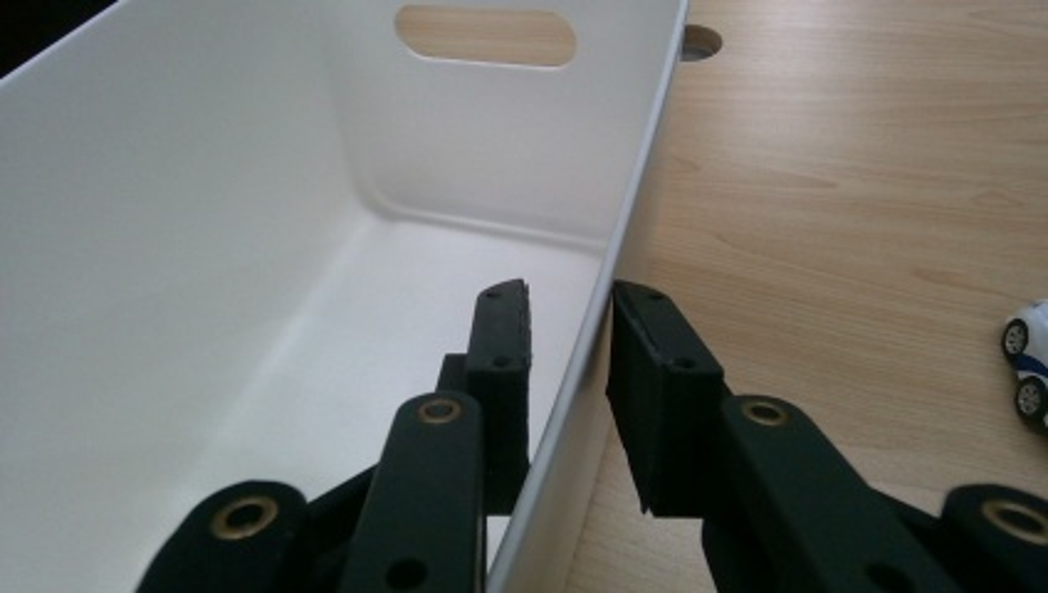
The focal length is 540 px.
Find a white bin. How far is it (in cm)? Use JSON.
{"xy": [278, 181], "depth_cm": 24.8}
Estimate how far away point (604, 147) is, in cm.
24.6
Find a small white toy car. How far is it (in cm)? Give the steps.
Position in the image: (1024, 339)
Edge pixels: (1024, 307), (1024, 418)
Size in pixels = 418 - 307 = 111 px
Physical size ≈ 4.6 cm
Distance = focal length · physical size / size in pixels = 540 · 4.6 / 111 = 22.4 cm
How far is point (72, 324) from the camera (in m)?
0.18
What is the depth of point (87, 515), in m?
0.19
